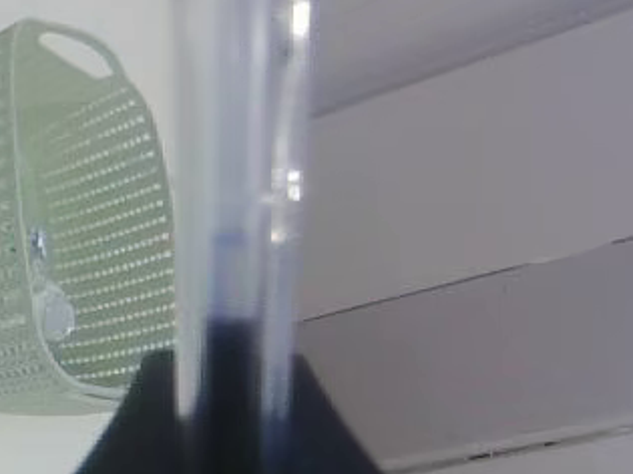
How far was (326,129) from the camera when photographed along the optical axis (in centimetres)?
204.4

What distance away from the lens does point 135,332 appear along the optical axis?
1.943 ft

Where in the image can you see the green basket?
[39, 252]

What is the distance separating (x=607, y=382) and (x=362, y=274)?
1.749ft

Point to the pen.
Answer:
(244, 221)

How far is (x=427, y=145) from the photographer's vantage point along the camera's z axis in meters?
1.98

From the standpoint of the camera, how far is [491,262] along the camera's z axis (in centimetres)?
195.6

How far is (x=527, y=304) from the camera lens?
1.88m

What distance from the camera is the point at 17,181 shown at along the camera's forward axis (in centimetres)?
46.4

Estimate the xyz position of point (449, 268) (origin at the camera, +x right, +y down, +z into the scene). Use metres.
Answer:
(0.256, 0.059, 1.983)

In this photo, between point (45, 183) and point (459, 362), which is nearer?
point (45, 183)

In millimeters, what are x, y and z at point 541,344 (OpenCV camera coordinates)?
(387, 184, 1799)

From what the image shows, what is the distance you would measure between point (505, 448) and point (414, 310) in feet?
1.23

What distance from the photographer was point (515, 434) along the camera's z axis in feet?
5.57

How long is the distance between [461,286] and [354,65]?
0.48 meters

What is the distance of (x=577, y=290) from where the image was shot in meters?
1.85

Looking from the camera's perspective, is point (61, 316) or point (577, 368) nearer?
point (61, 316)

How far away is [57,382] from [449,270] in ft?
5.15
